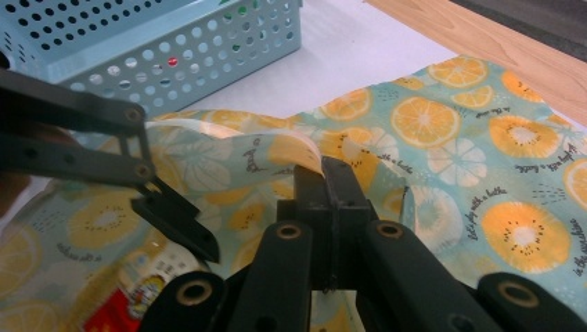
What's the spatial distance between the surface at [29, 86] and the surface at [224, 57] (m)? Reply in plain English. Measured in 3D, the distance from the surface at [29, 86] to the surface at [224, 57] is 0.208 m.
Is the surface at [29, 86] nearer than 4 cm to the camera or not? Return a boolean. false
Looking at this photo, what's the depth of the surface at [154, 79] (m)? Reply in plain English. The surface at [154, 79] lies at roughly 0.262 m from the camera.
